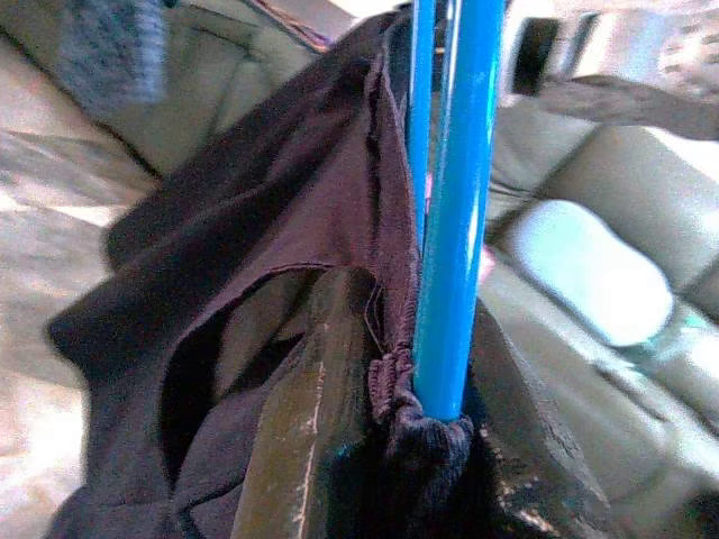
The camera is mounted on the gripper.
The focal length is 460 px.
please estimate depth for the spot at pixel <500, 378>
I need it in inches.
2.5

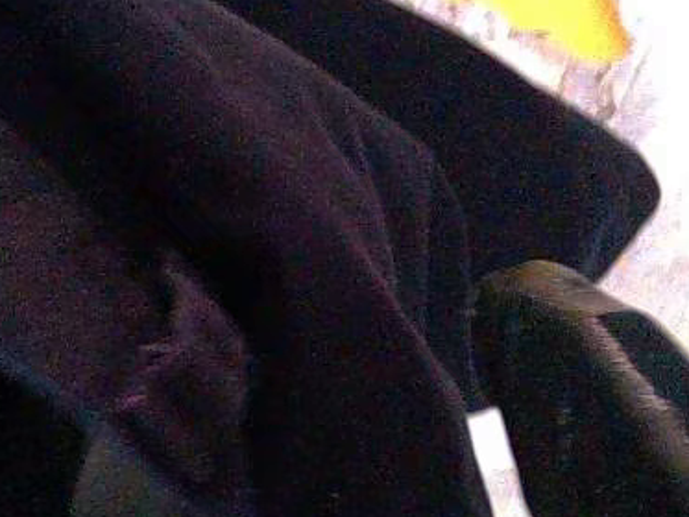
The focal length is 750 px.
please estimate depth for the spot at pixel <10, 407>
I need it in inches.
2.5

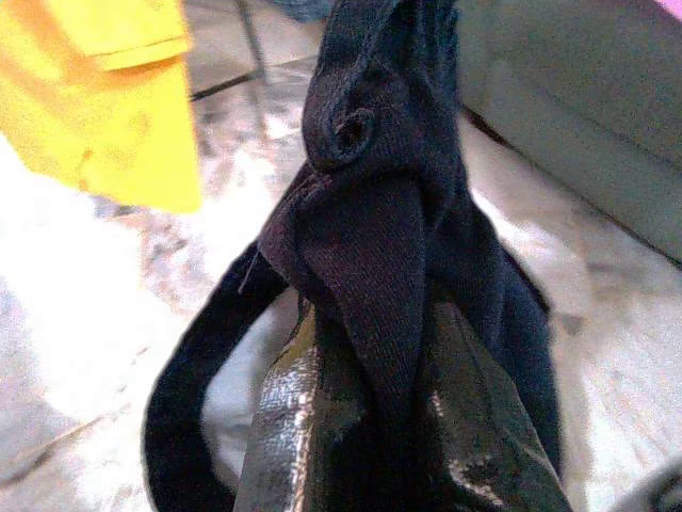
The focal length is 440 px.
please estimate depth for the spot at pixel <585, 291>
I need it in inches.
33.6

